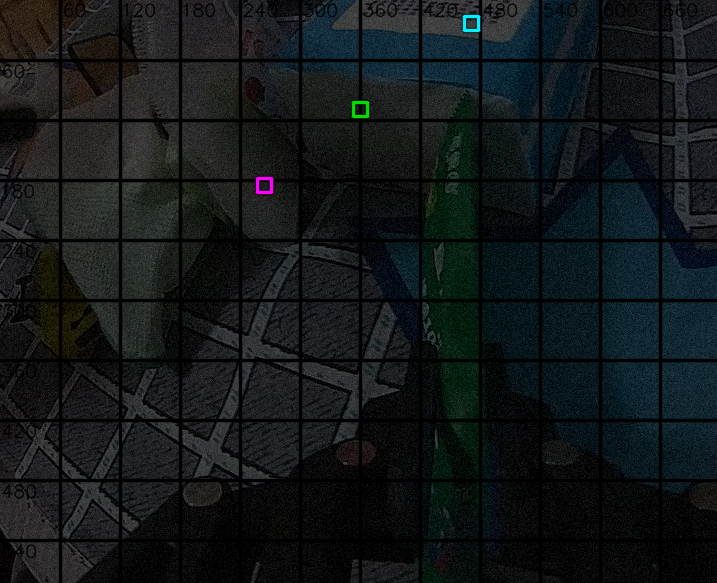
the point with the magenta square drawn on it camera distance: 16.7 centimetres.
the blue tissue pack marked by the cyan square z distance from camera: 12.9 centimetres.
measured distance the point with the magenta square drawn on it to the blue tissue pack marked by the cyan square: 8.7 centimetres.
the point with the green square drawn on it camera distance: 14.8 centimetres.
